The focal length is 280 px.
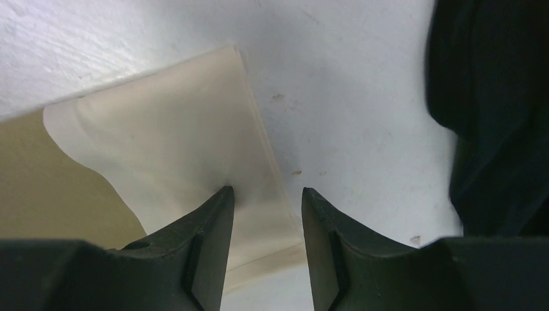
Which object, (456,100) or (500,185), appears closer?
(456,100)

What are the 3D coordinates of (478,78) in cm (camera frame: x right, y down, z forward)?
(9.5, -3.5, 12.8)

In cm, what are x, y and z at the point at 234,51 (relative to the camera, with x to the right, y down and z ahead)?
(-1.5, -4.1, 11.1)

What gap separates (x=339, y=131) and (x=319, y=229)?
0.069 m

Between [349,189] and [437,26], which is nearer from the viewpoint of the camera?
[437,26]

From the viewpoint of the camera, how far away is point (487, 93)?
0.131 metres

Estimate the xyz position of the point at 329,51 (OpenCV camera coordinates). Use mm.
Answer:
(24, -44, 119)

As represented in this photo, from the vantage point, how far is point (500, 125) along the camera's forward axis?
0.143 meters

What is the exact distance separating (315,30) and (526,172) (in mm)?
152

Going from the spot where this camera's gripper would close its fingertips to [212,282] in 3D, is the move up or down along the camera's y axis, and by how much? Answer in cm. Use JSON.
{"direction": "down", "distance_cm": 2.3}

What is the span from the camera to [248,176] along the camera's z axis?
146mm

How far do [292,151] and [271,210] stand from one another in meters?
0.040

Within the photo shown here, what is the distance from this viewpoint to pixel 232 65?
11.3cm

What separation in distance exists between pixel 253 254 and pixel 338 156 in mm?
85

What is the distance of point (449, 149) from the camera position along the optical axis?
0.170 metres

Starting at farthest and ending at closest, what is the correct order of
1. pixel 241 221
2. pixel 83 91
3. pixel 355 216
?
pixel 355 216 → pixel 241 221 → pixel 83 91

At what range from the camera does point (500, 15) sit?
4.60 inches

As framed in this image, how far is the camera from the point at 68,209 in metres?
0.133

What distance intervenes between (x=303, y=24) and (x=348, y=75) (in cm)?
3.2

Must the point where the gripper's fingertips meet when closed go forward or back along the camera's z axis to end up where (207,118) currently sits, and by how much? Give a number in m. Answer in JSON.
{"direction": "back", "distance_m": 0.026}

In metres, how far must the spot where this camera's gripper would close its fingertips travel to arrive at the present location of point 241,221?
0.029

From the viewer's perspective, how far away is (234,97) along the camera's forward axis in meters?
0.121

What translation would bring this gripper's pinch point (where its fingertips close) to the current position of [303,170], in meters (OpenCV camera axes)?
(0.020, -0.010, 0.004)

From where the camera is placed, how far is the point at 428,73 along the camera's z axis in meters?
0.135

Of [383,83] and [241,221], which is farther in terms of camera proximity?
[241,221]

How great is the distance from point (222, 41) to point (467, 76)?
0.363 ft

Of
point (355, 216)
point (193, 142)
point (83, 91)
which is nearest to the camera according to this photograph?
point (83, 91)
